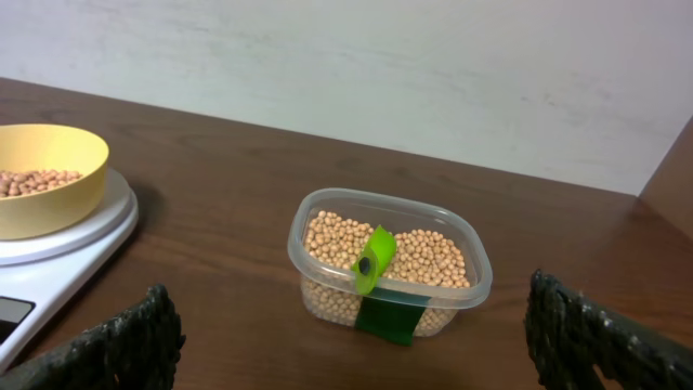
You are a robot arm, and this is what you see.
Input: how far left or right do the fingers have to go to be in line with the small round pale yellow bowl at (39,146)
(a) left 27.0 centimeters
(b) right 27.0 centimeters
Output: a
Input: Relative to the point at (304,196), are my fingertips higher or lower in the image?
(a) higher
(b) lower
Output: b
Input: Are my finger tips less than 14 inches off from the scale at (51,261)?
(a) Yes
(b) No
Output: a
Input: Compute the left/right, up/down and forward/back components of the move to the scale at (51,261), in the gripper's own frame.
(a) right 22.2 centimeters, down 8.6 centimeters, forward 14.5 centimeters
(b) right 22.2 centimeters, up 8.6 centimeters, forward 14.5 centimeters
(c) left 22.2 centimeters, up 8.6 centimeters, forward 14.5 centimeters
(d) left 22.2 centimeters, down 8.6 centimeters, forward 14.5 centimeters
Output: d
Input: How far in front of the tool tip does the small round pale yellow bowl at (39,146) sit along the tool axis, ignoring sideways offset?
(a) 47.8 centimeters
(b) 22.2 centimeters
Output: b
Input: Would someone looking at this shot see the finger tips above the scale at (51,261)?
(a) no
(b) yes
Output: a
